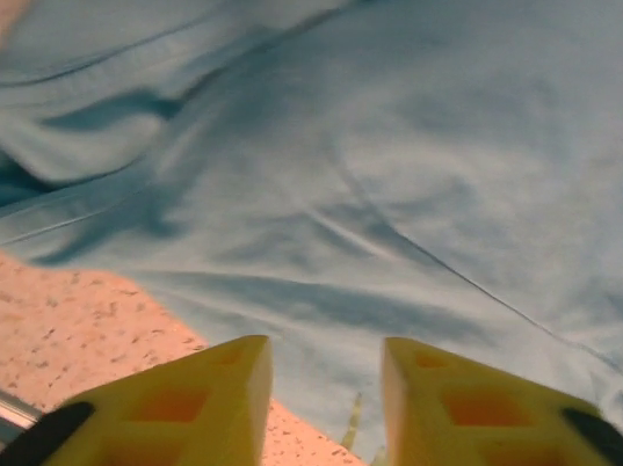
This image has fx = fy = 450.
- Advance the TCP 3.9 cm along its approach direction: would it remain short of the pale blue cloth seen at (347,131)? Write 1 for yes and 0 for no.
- 1
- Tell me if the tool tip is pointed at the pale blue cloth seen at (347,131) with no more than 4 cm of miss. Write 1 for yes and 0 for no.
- 1
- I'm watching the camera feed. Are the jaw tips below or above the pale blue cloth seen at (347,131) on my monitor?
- below
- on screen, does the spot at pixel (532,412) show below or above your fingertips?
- below
